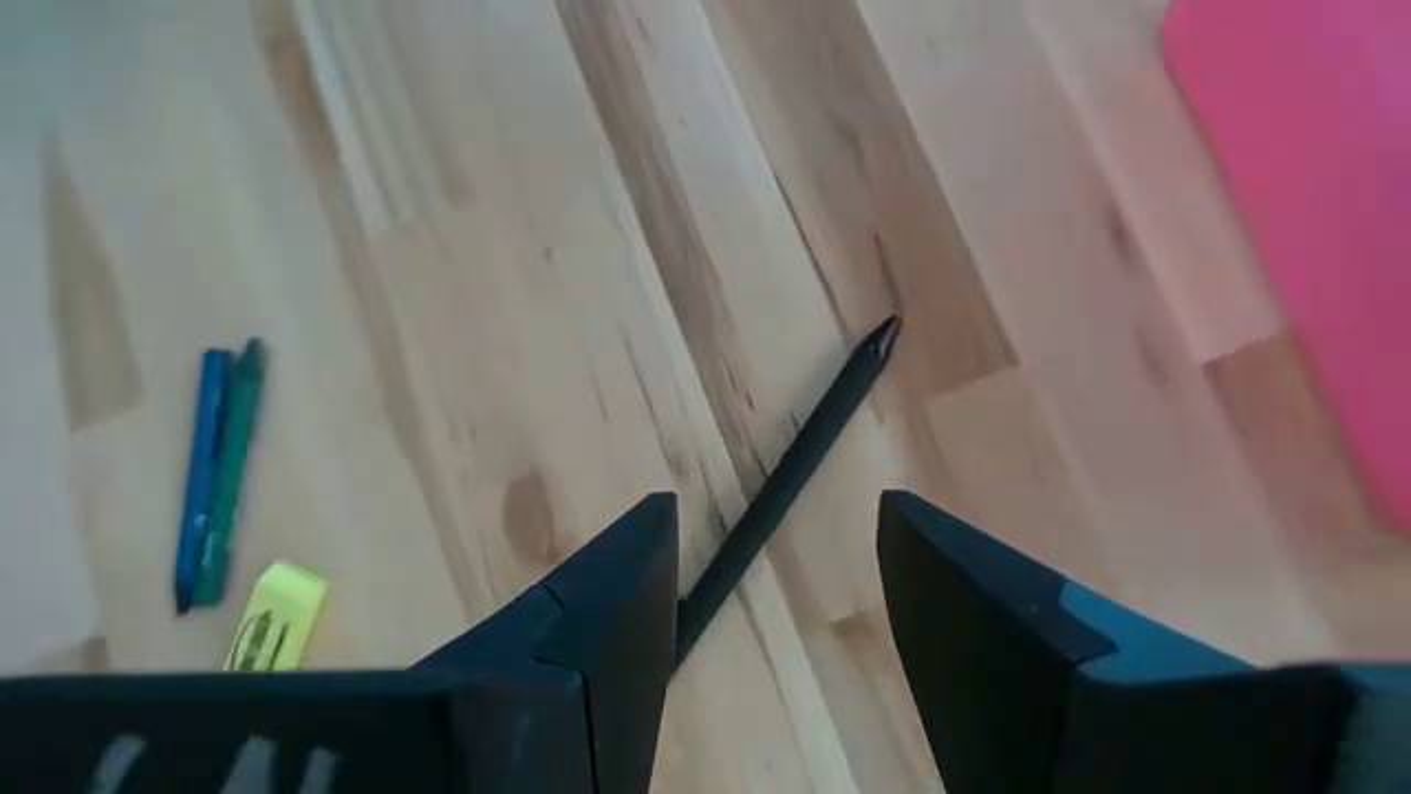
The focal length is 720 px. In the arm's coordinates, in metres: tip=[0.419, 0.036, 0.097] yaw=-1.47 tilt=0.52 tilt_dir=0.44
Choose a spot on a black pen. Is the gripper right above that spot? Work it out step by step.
Black pen: pixel (799, 468)
Spot straight below the gripper: (821, 507)
Offset right in the picture ≈ -0.006 m
Offset up in the picture ≈ 0.012 m
Picture right, in the arm's axes = (cos(yaw), sin(yaw)) = (cos(-1.47), sin(-1.47)) = (0.101, -0.995)
Picture up, in the arm's axes = (-sin(yaw), cos(yaw)) = (0.995, 0.101)
Move = offset right · picture right + offset up · picture up = -0.006 · (0.101, -0.995) + 0.012 · (0.995, 0.101) = (0.011, 0.007) m
New position = tip + move = (0.419, 0.036) + (0.011, 0.007) = (0.430, 0.043) m
Distance to move = √(0.011² + 0.007²) = 0.013 m
Lined up (within 0.02 m)? 0.013 < 0.02, so yes
